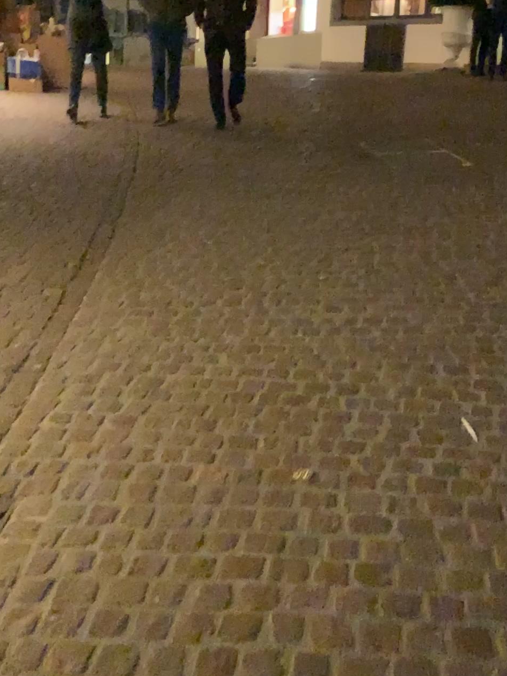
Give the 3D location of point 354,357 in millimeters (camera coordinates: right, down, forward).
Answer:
(398, 78, 3353)

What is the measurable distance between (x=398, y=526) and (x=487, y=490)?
0.33 metres

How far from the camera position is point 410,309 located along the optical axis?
3.84 metres

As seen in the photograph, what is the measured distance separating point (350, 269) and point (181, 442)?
1.91 m

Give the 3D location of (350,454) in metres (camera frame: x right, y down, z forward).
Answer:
(0.30, 0.36, 2.66)

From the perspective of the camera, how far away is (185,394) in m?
3.08

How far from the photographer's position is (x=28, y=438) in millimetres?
2823

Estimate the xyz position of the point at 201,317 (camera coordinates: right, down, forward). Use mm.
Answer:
(-229, -90, 3790)

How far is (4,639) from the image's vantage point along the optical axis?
6.39ft

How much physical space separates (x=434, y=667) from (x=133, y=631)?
683 mm

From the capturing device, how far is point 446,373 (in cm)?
321

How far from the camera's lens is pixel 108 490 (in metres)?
2.52

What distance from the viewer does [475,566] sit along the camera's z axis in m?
2.12

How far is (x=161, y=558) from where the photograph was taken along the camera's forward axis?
7.23 feet

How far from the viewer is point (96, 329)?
3672mm
